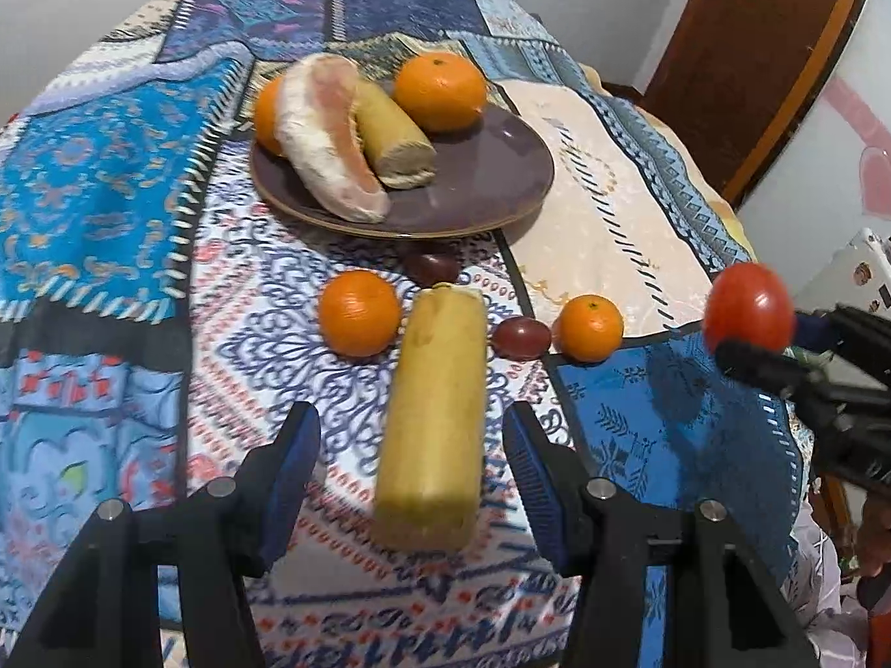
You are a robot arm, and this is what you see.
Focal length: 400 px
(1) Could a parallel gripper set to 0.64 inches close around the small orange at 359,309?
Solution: Nope
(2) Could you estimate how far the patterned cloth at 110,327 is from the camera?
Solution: Roughly 6.2 inches
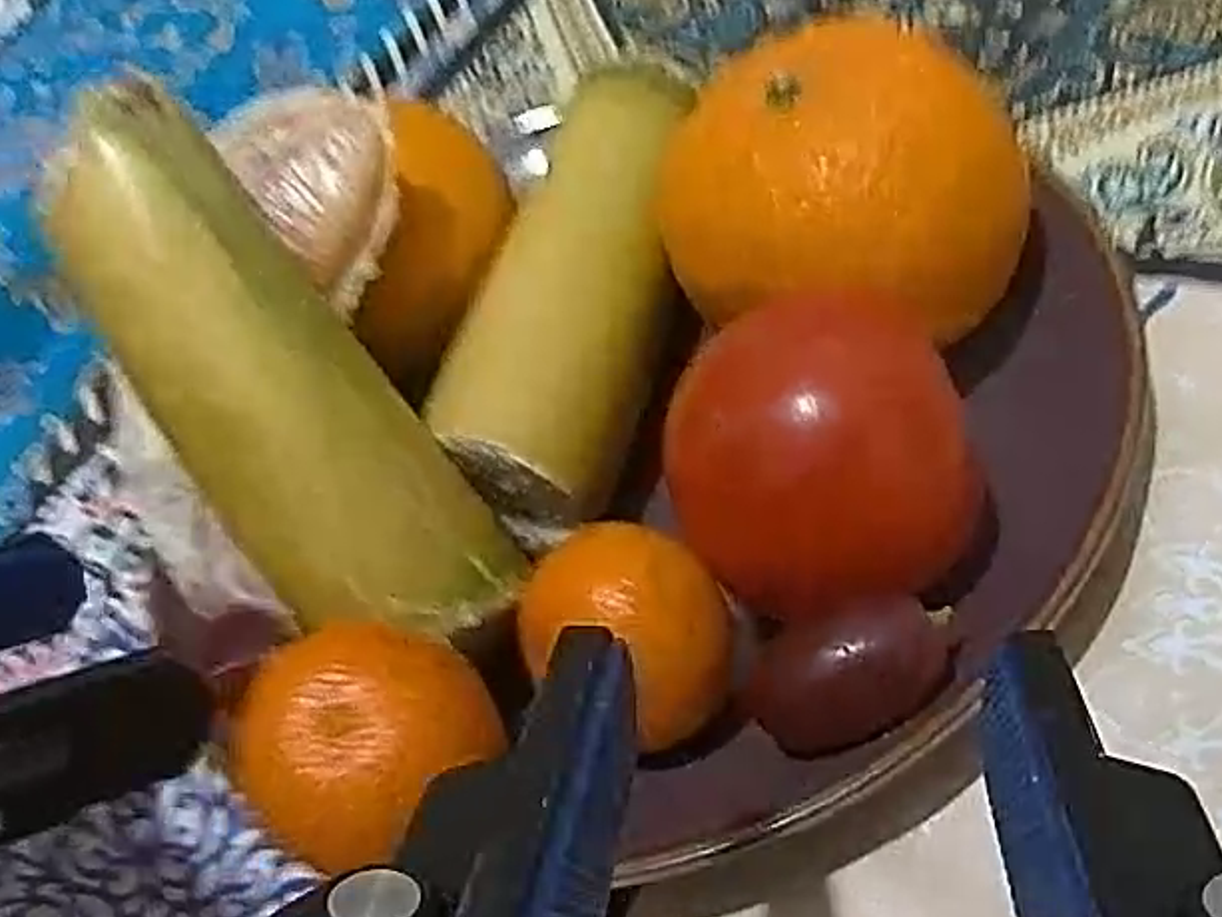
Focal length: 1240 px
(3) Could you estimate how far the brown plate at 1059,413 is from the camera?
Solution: Roughly 8.1 inches
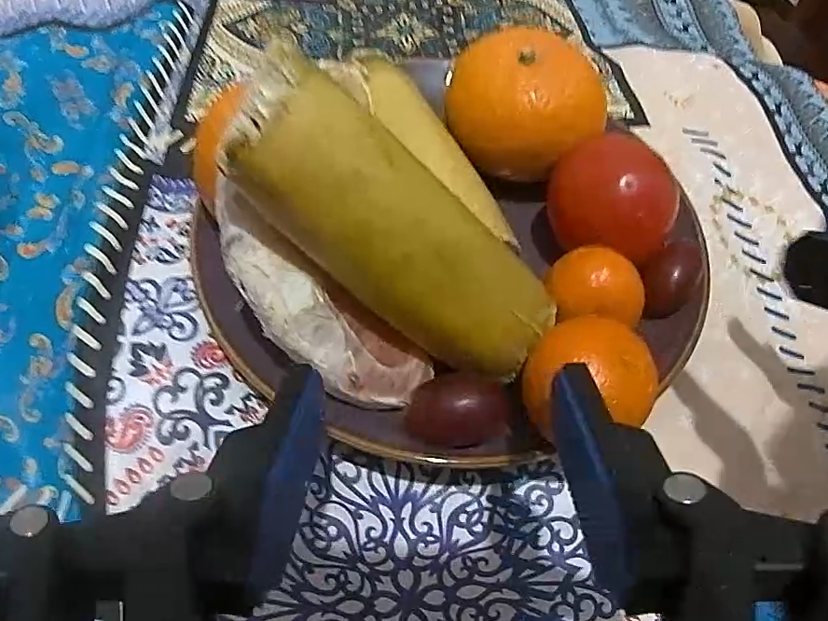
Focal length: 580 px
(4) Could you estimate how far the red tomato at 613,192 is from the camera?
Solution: Roughly 7.4 inches
